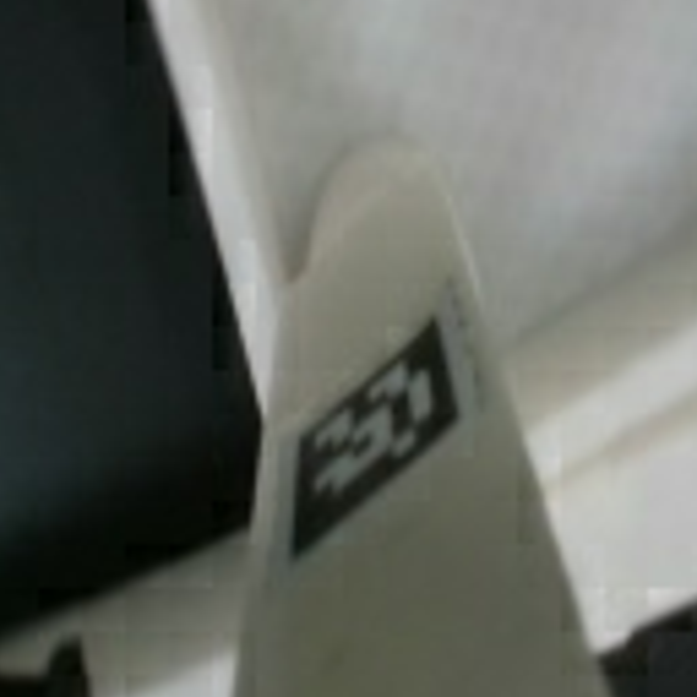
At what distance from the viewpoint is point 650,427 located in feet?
0.53

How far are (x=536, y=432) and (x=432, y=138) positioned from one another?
0.04 meters

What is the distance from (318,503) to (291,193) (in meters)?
0.09

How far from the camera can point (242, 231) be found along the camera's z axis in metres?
0.15

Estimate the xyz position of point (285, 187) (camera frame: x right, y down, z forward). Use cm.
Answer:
(-1.3, -1.9, 17.9)

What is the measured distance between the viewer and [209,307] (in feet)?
0.61

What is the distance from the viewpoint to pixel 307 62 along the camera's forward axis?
0.572ft

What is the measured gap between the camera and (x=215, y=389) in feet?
0.62

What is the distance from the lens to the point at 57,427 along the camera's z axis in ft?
0.63

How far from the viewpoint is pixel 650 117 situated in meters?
0.18

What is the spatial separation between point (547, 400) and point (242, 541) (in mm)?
70

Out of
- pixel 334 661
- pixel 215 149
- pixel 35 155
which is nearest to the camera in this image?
pixel 334 661

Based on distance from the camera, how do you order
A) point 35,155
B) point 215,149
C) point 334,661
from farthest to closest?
point 35,155, point 215,149, point 334,661

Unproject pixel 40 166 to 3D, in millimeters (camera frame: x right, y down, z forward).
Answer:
(-63, -21, 180)

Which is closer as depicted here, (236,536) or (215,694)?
(215,694)

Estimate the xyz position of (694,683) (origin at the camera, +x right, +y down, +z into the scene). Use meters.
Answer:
(0.084, 0.046, 0.207)

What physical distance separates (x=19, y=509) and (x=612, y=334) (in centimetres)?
12.9

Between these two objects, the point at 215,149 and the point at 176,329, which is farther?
the point at 176,329

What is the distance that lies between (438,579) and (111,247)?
122 millimetres

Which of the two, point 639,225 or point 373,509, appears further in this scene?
point 639,225

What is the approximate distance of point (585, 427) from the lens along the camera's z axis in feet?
0.53

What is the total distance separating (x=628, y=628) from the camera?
170 millimetres

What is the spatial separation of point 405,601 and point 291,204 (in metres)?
0.10
